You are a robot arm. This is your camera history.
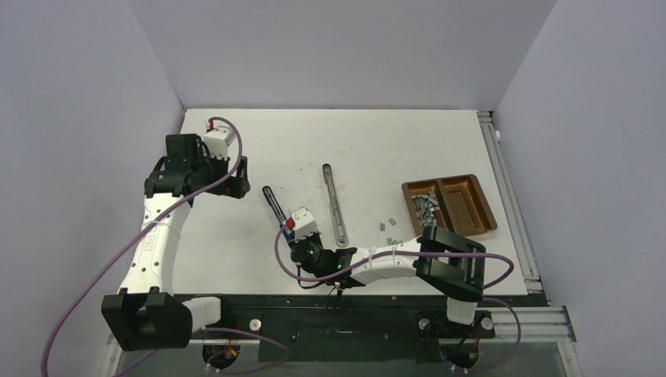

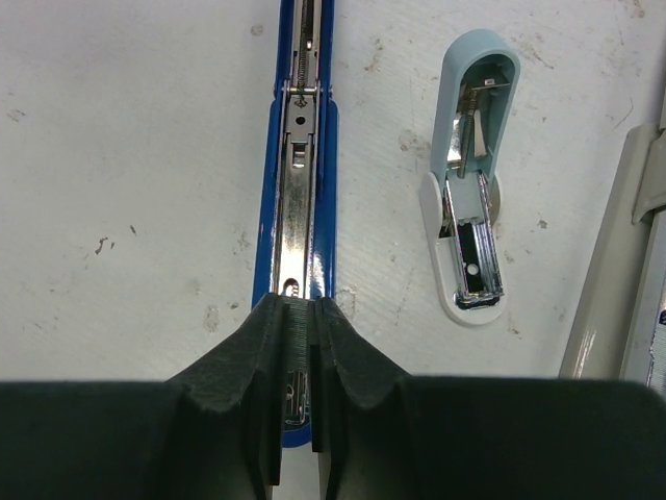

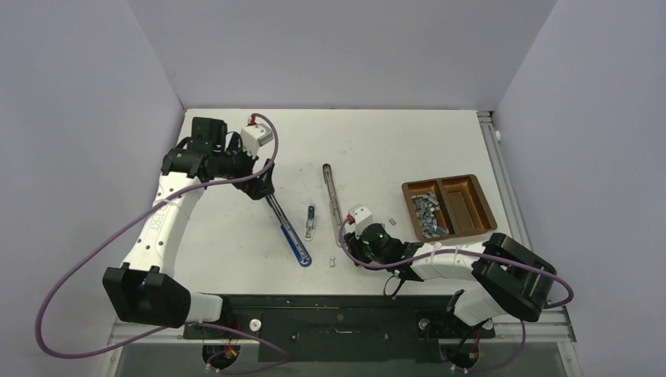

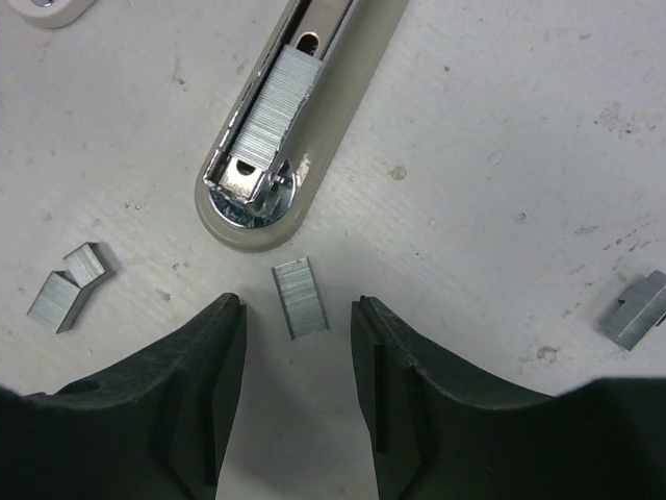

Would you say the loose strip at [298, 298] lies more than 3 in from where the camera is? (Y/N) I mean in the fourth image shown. Y
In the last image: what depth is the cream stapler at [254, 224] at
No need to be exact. about 6 in
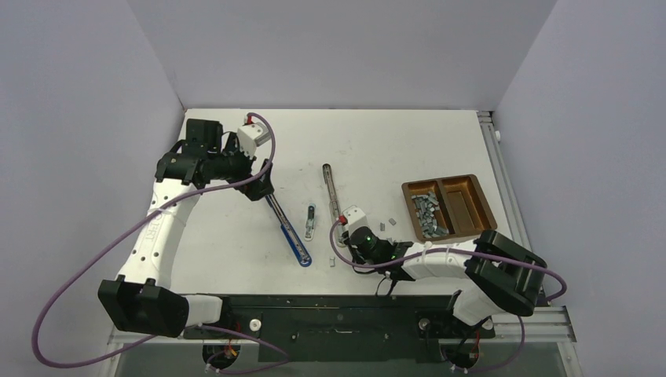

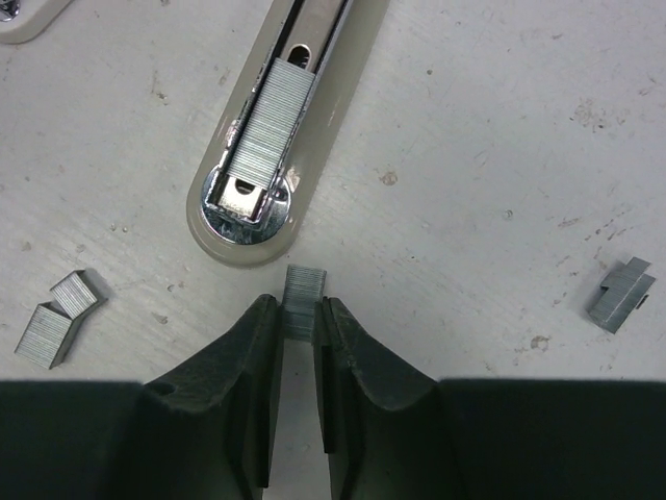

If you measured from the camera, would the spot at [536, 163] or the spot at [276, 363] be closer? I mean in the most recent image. the spot at [276, 363]
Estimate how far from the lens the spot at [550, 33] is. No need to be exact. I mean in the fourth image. about 6 in
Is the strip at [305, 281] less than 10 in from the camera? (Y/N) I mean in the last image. Y
